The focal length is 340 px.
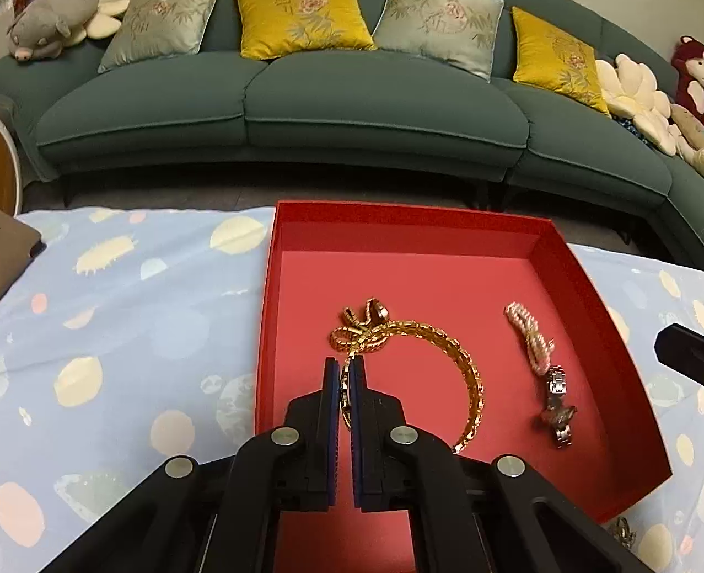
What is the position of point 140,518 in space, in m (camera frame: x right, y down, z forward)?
(-0.044, 0.048, 0.049)

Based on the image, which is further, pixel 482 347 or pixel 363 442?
pixel 482 347

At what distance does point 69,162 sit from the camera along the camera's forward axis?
2.324 feet

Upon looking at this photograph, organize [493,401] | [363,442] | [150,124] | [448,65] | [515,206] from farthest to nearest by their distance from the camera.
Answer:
[515,206]
[448,65]
[150,124]
[493,401]
[363,442]

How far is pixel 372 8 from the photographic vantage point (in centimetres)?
89.5

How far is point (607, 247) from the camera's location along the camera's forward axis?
101.7 centimetres

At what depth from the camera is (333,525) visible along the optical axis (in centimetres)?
14.7

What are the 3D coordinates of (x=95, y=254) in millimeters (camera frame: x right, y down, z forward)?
(-236, -29, 249)

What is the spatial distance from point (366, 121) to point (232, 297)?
23.87 inches

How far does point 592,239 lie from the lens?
103.1 cm

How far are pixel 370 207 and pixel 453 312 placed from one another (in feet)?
0.330

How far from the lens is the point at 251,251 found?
269 millimetres

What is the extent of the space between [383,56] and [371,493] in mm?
1069

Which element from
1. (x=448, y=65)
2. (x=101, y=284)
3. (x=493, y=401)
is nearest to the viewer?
(x=493, y=401)

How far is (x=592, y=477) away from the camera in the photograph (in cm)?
16.4

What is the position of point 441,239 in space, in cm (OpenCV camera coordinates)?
(7.5, -3.9, 27.8)

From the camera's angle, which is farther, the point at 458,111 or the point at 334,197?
the point at 334,197

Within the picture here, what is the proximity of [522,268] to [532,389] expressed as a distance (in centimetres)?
12.6

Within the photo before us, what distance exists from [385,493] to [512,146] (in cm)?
88.3

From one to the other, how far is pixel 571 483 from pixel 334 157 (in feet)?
2.597

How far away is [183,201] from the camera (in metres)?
0.943

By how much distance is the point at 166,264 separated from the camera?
251 millimetres

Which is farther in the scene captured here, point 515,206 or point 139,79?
point 515,206
